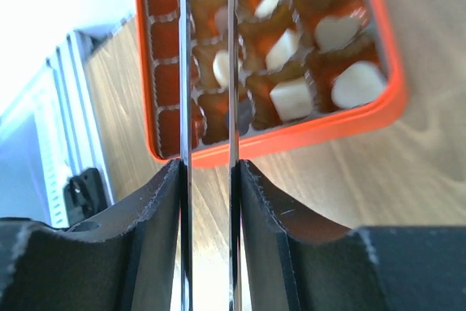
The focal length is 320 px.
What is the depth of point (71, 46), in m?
0.460
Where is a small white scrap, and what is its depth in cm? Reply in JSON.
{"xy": [290, 96], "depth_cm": 22.8}
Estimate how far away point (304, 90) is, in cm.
22.4
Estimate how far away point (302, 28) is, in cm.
22.7
